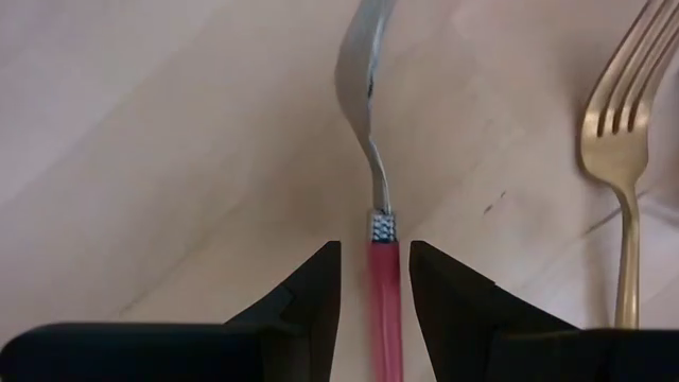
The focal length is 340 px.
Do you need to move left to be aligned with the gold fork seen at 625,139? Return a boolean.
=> false
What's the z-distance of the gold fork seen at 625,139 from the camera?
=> 12.5 centimeters
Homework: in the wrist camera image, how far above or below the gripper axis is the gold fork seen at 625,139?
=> up: 3.2 centimeters
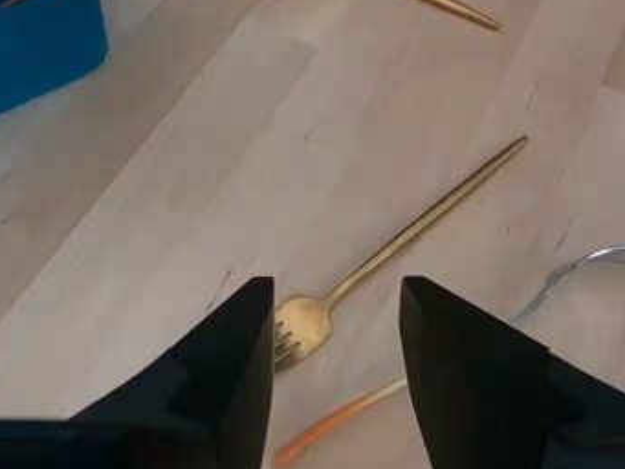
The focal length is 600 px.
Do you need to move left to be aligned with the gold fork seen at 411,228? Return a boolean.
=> false
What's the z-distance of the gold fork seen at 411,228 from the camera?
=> 27.5 centimeters
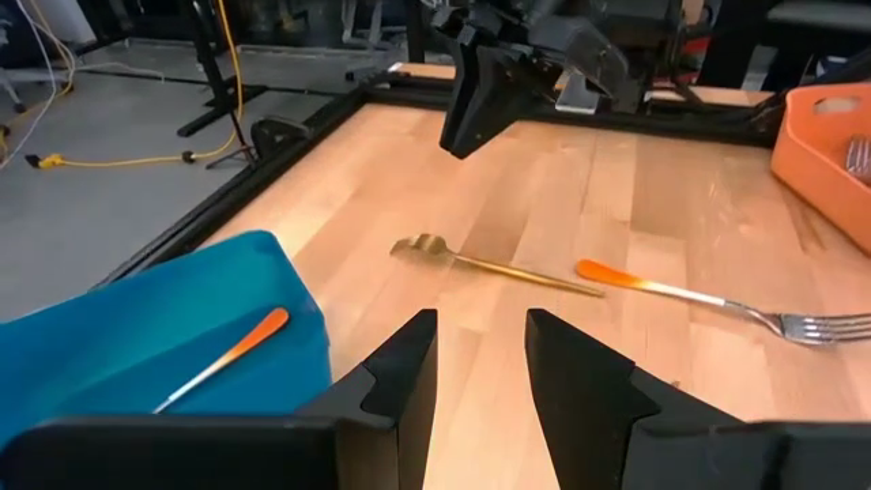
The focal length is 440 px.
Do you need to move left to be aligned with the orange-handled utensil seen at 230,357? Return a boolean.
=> true
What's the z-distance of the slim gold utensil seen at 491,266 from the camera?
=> 37.4 centimeters
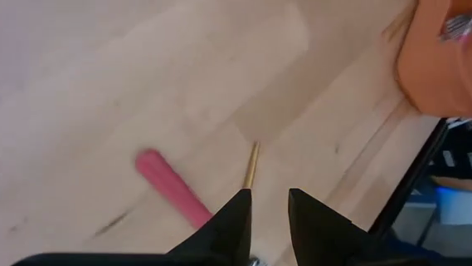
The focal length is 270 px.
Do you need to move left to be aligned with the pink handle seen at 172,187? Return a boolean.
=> true
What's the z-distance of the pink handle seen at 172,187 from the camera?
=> 20.7 centimeters
